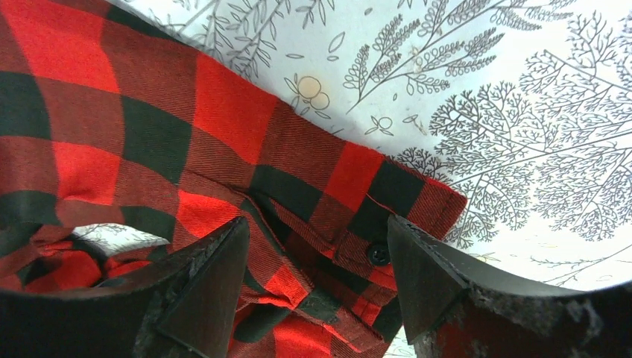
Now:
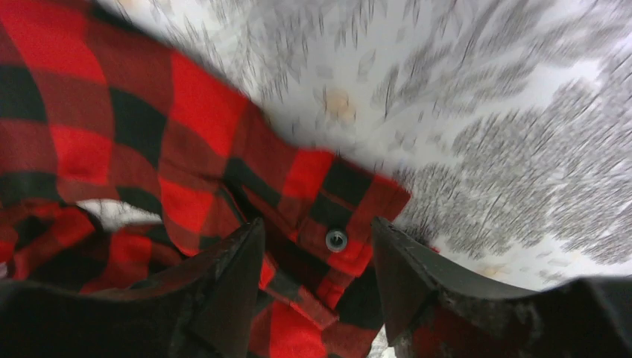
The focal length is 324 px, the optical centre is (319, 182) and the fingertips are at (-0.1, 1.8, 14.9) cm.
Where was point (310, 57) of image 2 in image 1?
[278, 36]
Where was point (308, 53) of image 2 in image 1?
[276, 32]
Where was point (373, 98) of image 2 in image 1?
[345, 78]
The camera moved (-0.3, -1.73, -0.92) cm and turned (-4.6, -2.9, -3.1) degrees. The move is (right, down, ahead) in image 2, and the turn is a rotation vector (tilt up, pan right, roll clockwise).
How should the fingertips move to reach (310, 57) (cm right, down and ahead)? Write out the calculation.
In image 1: (278, 36)
Lens distortion: small
Corrected for the turn = (278, 36) rotated by (4.6, 2.9, 3.1) degrees = (302, 3)
Disparity in y = 3 - 57 = -54 px
Pixels from centre = 3 - 182 = -179 px
Depth = (focal length · move down - pixels from centre · move ahead) / disparity = (324 · (-1.73) - (-179) · (-0.92)) / (-54) = (-560.52 - 164.68) / (-54) = -725.2 / (-54) = 13.4 cm
Right of the camera = (x - centre x) · depth / focal length = (310 - 319) · 13.4 / 324 = -0.4 cm
Down from the camera = (y - centre y) · depth / focal length = (57 - 182) · 13.4 / 324 = -5.2 cm
From the fingertips = (right, down, depth) - fingertips = (-0.4, -5.2, 13.4) - (-0.1, 1.8, 14.9) = (-0.3, -7.0, -1.5) cm
Between the fingers? no
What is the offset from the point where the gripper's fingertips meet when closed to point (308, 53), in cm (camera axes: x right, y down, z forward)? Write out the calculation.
In image 1: (276, 32)
Lens distortion: small
Corrected for the turn = (276, 32) rotated by (4.6, 2.9, 3.1) degrees = (300, -2)
Disparity in y = -2 - 53 = -55 px
Pixels from centre = -2 - 182 = -184 px
Depth = (focal length · move down - pixels from centre · move ahead) / disparity = (324 · (-1.73) - (-184) · (-0.92)) / (-55) = (-560.52 - 169.28) / (-55) = -729.8 / (-55) = 13.3 cm
Right of the camera = (x - centre x) · depth / focal length = (308 - 319) · 13.3 / 324 = -0.5 cm
Down from the camera = (y - centre y) · depth / focal length = (53 - 182) · 13.3 / 324 = -5.3 cm
From the fingertips = (right, down, depth) - fingertips = (-0.5, -5.3, 13.3) - (-0.1, 1.8, 14.9) = (-0.4, -7.1, -1.6) cm
Between the fingers? no
